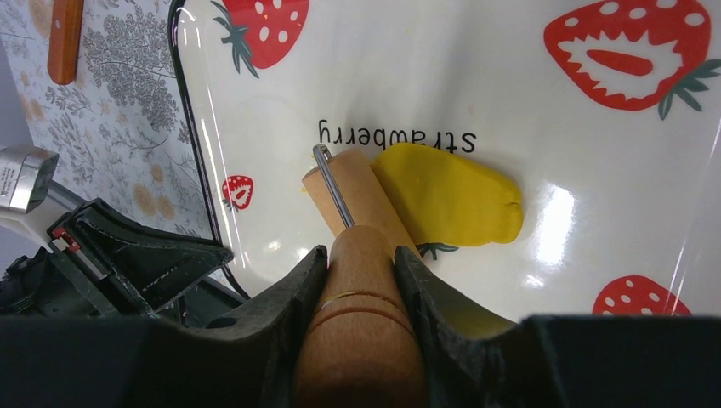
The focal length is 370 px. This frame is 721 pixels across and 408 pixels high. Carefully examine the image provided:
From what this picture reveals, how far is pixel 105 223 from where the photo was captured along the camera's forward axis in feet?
0.941

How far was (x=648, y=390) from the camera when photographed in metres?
0.030

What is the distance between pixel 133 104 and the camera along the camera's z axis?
1.183 feet

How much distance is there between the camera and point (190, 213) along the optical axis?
37.9cm

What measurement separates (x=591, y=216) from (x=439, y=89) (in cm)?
10.3

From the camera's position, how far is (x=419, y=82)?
0.680ft

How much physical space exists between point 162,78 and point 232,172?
0.354 feet

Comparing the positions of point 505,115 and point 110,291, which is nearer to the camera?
point 505,115

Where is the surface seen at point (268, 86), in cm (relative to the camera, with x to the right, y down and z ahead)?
(-6.9, -8.8, 26.3)

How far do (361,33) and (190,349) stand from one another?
0.214 meters

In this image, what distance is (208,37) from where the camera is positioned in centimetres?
27.7

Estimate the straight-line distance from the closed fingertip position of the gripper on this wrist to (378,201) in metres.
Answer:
0.069

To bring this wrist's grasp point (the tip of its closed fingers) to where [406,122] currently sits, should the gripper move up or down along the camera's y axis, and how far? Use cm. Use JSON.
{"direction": "up", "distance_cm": 6.9}

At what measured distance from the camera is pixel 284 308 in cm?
8.3

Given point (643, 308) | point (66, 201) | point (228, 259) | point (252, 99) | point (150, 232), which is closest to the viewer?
point (643, 308)

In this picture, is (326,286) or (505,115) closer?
(326,286)

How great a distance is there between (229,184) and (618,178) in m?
0.283

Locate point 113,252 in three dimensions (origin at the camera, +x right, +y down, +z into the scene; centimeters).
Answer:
(-19.8, 3.5, 28.8)

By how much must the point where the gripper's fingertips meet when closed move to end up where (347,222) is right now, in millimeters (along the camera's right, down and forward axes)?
(-8, -11, 42)

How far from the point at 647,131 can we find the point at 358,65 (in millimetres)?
153

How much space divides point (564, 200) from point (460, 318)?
0.145 m

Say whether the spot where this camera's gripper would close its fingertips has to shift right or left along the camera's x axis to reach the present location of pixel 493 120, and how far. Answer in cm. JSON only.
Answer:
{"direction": "right", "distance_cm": 6.9}

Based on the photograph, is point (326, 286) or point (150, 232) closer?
point (326, 286)

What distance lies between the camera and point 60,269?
0.875 feet

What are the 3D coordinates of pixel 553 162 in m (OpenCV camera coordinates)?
(0.097, -0.023, 0.187)

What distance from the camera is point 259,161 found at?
295 millimetres

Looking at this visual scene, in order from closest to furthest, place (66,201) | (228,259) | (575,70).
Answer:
(575,70) < (228,259) < (66,201)
